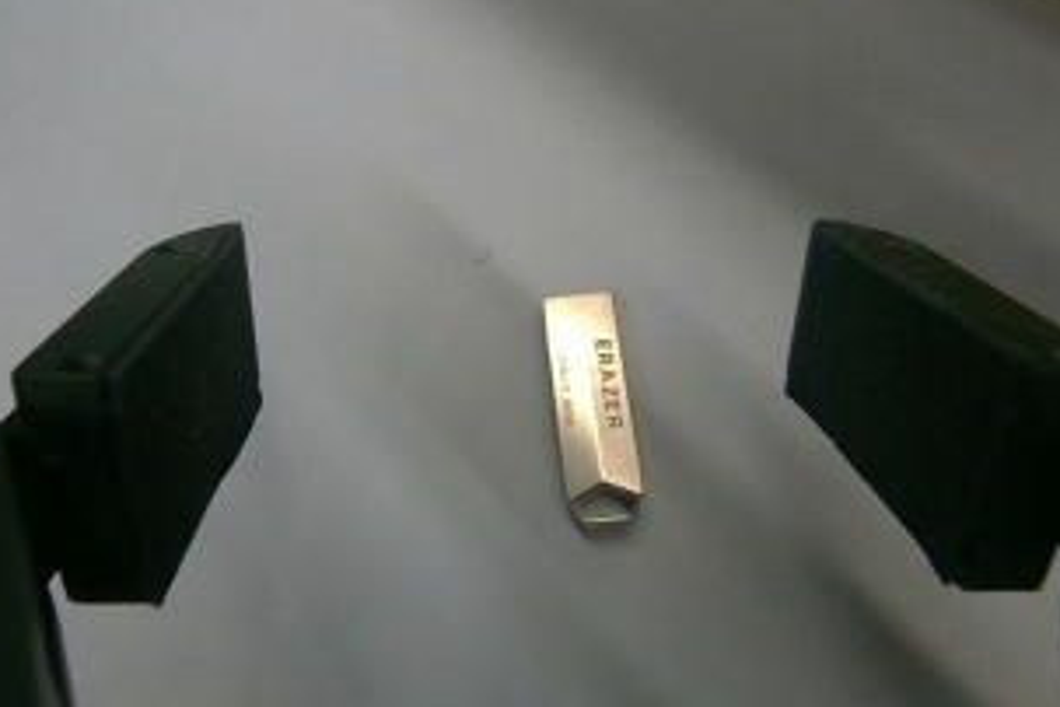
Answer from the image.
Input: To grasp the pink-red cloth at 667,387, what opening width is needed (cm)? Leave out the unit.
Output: Not visible.
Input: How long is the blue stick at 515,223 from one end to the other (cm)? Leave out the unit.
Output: Not visible.
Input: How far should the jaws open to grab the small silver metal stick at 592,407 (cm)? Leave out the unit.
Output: 1.1
